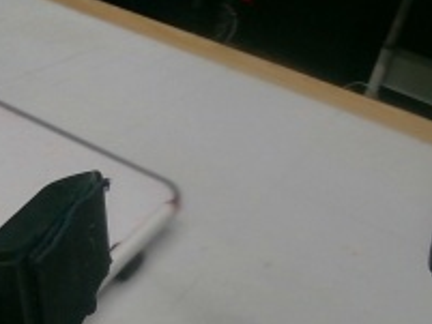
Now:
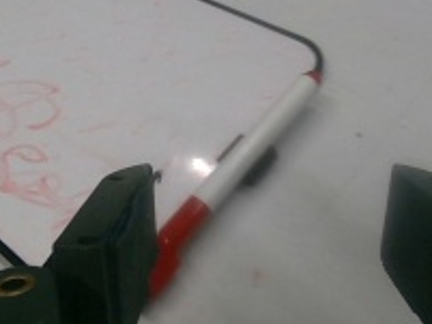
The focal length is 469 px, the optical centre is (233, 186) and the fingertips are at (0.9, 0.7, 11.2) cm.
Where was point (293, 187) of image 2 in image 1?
[154, 283]
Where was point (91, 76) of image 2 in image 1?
out of view
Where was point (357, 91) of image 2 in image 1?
[202, 218]
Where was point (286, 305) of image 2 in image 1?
out of view
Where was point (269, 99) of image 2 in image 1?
[138, 221]
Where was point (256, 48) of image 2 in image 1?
[129, 183]
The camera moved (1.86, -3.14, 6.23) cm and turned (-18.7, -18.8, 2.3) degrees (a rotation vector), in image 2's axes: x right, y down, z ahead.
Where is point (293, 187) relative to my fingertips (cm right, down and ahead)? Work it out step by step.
Same point in image 1: (154, 283)
Lens distortion: small
Corrected for the turn = (154, 283) rotated by (18.7, 18.8, -2.3) degrees = (311, 127)
Disparity in y = 127 − 187 = -60 px
Pixels from centre = 127 − 186 = -59 px
Depth = (focal length × move down − pixels from centre × move ahead) ÷ disparity = (469 × (-3.14) − (-59) × 6.23) ÷ (-60) = (-1472.66 − (-367.57)) ÷ (-60) = -1105.09 ÷ (-60) = 18.4 cm
Right of the camera = (x − centre x) × depth ÷ focal length = (293 − 233) × 18.4 ÷ 469 = 2.4 cm
Down from the camera = (y − centre y) × depth ÷ focal length = (187 − 186) × 18.4 ÷ 469 = 0.0 cm
From the fingertips = (right, down, depth) − fingertips = (2.4, 0.0, 18.4) − (0.9, 0.7, 11.2) = (1.5, -0.7, 7.2) cm
Would closing now pinch that exact spot? no
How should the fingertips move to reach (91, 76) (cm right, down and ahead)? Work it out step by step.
Same point in image 1: out of view, so can't triangulate
Depth by eye ≈ 22.6 cm
Right of the camera = (x − centre x) × depth ÷ focal length = (91 − 233) × 22.6 ÷ 469 = -6.8 cm
Down from the camera = (y − centre y) × depth ÷ focal length = (76 − 186) × 22.6 ÷ 469 = -5.3 cm
From the fingertips = (right, down, depth) − fingertips = (-6.8, -5.3, 22.6) − (0.9, 0.7, 11.2) = (-7.7, -6.0, 11.4) cm
Would closing now pinch that exact spot? no
